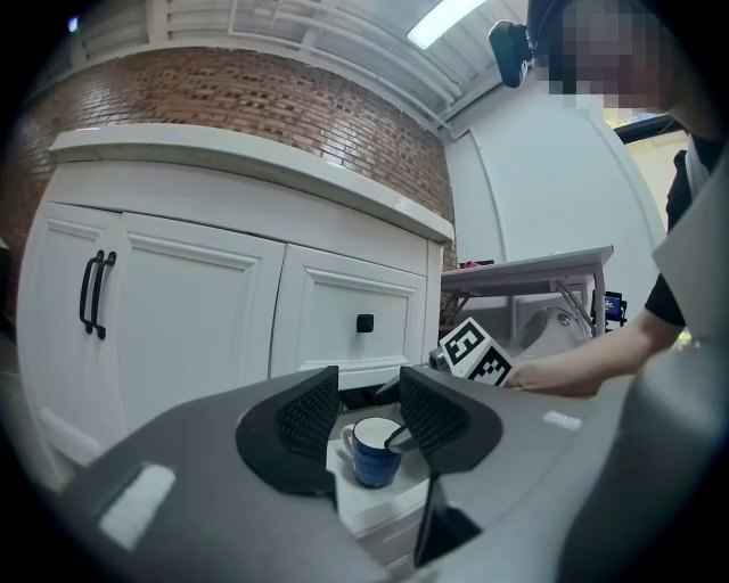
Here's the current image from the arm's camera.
Input: is the camera less than 0.3 m away from pixel (257, 255)
Reply YES or NO.
Output: YES
Input: What's the camera's distance to pixel (433, 179)? Use m.
Output: 1.299 m
Input: Estimate the distance from the camera to pixel (416, 350). Use m.
Output: 0.345 m
Input: Which has more distance from the camera: pixel (289, 161) or pixel (403, 396)?
Output: pixel (289, 161)
Input: Is the distance from the camera to pixel (383, 286) greater than the distance to pixel (306, 183)? Reply YES or NO.
Output: YES
